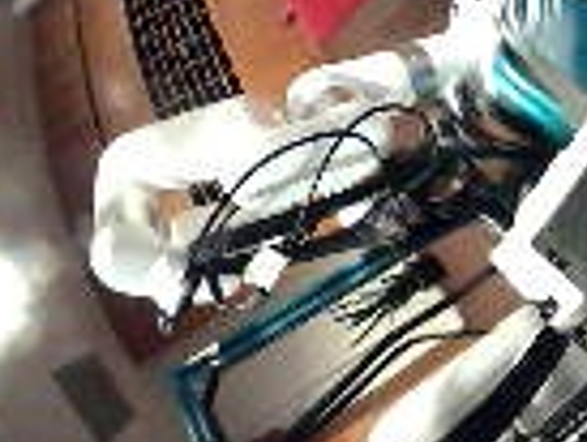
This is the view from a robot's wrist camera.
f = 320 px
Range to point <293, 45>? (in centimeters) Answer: 291.8 cm
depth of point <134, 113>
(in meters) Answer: 2.861 m
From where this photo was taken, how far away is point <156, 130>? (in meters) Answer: 0.383 m
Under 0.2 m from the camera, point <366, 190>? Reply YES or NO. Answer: NO
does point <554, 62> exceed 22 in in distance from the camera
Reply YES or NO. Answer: NO
